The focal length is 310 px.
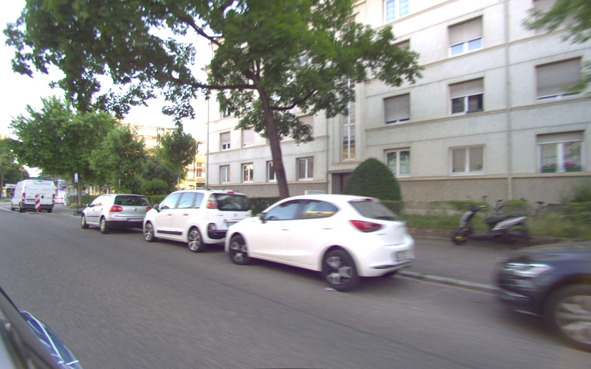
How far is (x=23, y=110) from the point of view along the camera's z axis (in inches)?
1110

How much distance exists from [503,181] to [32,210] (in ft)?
103

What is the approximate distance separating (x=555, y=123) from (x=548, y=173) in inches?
82.7

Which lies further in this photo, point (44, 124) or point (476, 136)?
point (44, 124)

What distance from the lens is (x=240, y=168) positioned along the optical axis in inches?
1057

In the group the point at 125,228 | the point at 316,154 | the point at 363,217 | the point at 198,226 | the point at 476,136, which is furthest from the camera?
the point at 316,154

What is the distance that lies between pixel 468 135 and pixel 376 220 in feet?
43.7

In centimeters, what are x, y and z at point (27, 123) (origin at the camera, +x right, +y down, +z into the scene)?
(-2377, -528, 2769)

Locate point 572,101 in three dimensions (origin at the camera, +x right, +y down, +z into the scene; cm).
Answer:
(1168, -331, 1275)

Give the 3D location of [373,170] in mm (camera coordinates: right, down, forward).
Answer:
(3530, -552, 13091)

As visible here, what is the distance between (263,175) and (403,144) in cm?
1146

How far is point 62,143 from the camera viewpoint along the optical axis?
29490 mm

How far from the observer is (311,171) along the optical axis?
24.9m

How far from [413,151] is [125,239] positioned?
14.5 metres

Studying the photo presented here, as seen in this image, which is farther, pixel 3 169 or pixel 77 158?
pixel 3 169

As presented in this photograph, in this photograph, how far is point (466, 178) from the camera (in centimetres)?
1525

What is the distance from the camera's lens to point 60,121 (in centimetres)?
2843

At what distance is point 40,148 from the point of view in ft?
92.8

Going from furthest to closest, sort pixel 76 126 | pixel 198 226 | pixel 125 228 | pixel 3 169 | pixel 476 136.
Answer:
pixel 3 169 > pixel 76 126 > pixel 476 136 > pixel 125 228 > pixel 198 226

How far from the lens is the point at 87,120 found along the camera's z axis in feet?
97.4

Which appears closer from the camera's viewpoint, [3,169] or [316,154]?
[316,154]

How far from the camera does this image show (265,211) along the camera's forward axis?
6038mm

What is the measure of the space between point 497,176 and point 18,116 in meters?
36.4
